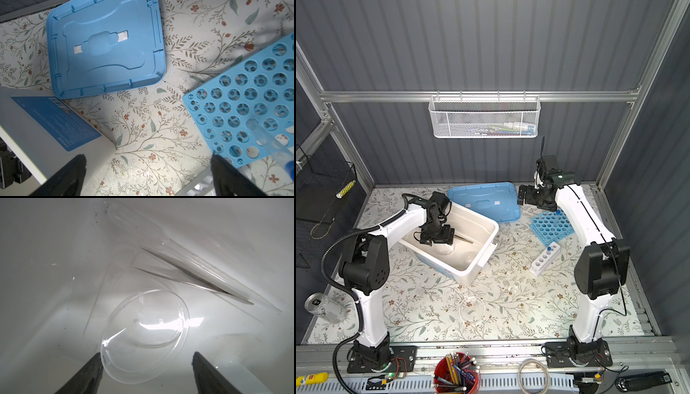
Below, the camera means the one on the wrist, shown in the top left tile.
The distance from the fingertips to the blue rack at pixel <258, 96> is 19 centimeters.
